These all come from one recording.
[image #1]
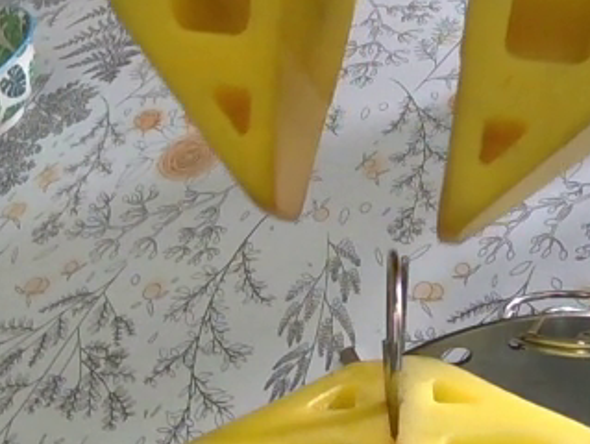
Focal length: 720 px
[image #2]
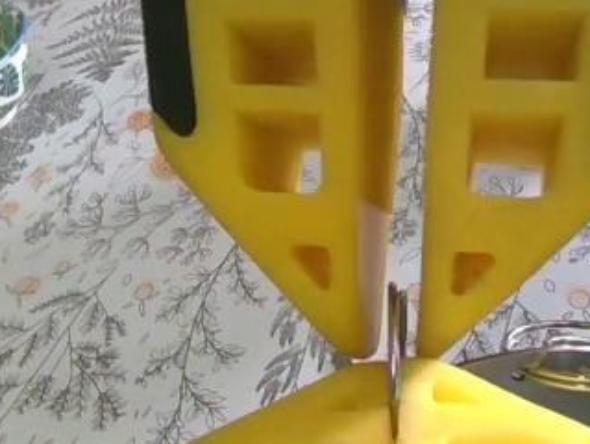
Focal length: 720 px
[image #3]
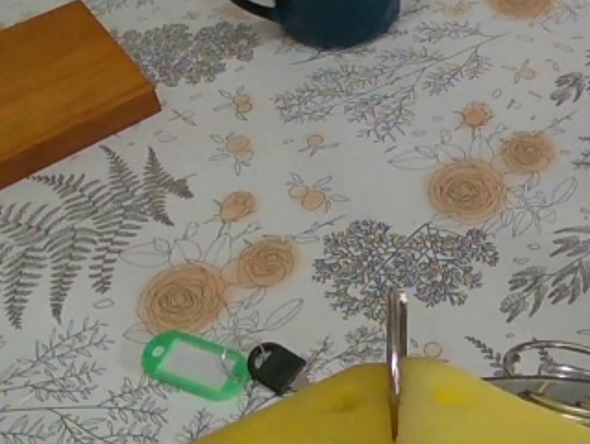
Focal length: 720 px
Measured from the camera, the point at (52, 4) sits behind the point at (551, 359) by 22.0 cm.
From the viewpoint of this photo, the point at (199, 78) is 44.3 cm away.
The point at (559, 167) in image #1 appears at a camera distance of 8.6 cm.
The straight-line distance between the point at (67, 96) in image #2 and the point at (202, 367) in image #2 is 26.4 cm.
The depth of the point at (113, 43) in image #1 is 55.0 cm.
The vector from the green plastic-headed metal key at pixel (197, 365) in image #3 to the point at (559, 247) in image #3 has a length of 17.1 cm.
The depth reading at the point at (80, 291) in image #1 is 37.8 cm.
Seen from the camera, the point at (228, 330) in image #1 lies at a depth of 33.6 cm.
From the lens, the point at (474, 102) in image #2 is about 7.8 cm away.
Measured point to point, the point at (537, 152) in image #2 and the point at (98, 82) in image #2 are 46.6 cm apart.
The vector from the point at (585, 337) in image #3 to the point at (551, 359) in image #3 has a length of 1.8 cm.
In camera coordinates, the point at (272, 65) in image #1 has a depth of 8.8 cm.
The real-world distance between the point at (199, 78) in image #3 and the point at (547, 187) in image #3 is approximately 21.9 cm.
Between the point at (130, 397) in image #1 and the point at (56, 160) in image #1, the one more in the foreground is the point at (130, 397) in image #1.
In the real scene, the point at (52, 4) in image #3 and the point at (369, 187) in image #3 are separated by 29.0 cm, point to point.
